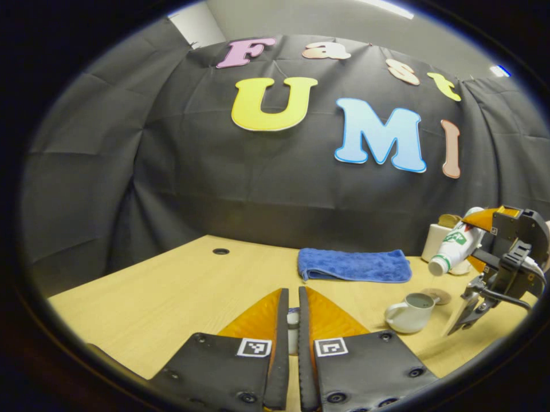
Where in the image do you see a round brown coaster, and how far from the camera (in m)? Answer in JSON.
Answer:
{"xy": [437, 293], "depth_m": 0.287}

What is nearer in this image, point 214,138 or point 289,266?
point 289,266

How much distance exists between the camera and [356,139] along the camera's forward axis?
0.630 m

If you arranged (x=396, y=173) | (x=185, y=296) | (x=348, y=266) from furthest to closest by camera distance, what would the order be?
(x=396, y=173) → (x=348, y=266) → (x=185, y=296)

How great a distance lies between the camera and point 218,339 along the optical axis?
0.061 metres

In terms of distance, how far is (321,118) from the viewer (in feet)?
2.133

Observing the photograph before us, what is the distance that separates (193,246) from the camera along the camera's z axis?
0.612 meters

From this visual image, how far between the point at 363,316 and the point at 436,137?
2.895 feet

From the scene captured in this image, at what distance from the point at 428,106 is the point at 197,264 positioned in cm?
123.6

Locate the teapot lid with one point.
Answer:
[293, 329]

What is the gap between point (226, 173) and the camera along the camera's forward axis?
689 millimetres

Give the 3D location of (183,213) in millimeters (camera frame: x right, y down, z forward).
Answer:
(-408, 33, 747)

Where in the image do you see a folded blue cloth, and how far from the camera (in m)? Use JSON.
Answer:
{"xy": [353, 266], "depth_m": 0.486}

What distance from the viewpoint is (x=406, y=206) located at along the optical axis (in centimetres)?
60.4

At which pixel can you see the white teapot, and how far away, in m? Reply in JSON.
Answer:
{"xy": [409, 313], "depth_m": 0.189}

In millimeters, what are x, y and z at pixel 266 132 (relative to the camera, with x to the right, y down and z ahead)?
(-40, -323, 667)

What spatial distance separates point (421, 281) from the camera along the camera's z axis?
38.6cm

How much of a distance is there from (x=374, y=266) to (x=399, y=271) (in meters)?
0.089

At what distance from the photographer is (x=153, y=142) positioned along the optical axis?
0.654 m

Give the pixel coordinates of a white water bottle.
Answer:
(453, 248)

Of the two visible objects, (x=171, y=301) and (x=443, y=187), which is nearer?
(x=171, y=301)

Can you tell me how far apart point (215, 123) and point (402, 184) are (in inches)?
31.45
